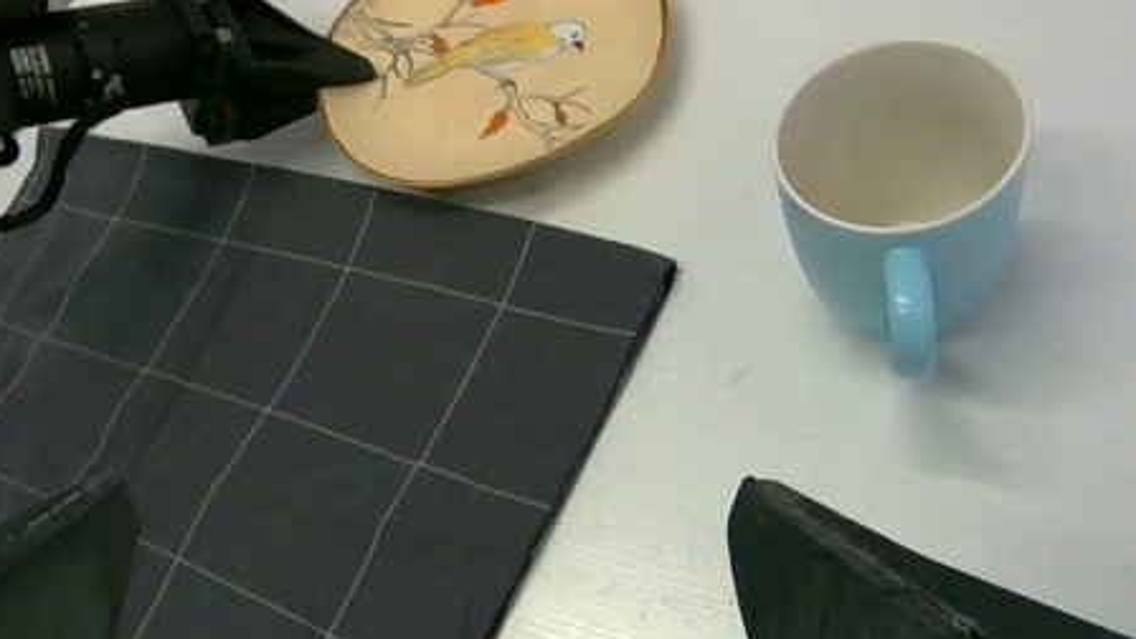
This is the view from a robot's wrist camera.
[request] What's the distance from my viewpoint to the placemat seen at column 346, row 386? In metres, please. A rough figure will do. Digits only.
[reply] 0.51
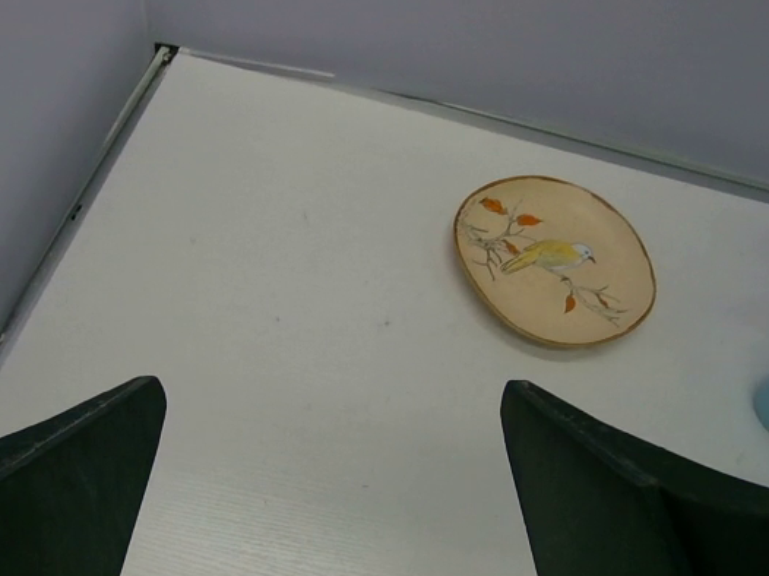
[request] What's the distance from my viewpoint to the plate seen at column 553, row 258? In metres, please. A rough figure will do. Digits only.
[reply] 0.56
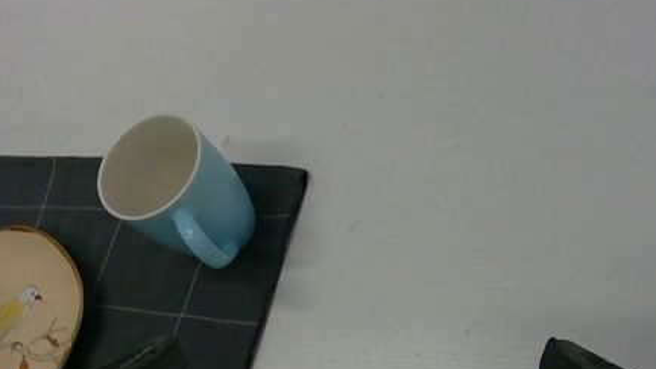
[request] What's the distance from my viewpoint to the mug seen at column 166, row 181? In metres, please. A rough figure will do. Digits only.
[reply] 0.44
